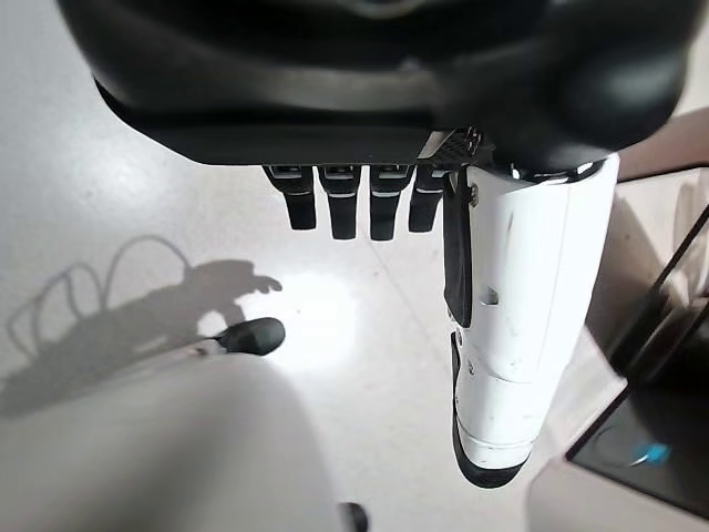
Input: which is nearer, the spot at pixel (637,267) or the spot at pixel (14,392)
Output: The spot at pixel (14,392)
Input: How far does the spot at pixel (384,341) lie from the point of view of this shot?
Output: 61.3 centimetres
Input: Depth of the spot at pixel (81,161) from the viewer?
Output: 49.3 centimetres
Input: Estimate depth: the spot at pixel (655,303).
Output: 95.8 centimetres
Input: What's the range from the camera to the spot at pixel (73,299)?
Output: 49.2 centimetres
Input: depth of the spot at pixel (91,255)
Output: 49.7 centimetres
Input: What is the direct line distance between the spot at pixel (91,255) and the spot at pixel (655,303)?
Output: 125.6 centimetres
Input: What is the Euclidean distance between the spot at pixel (637,267) and the spot at pixel (384,341)?
Output: 78.9 centimetres
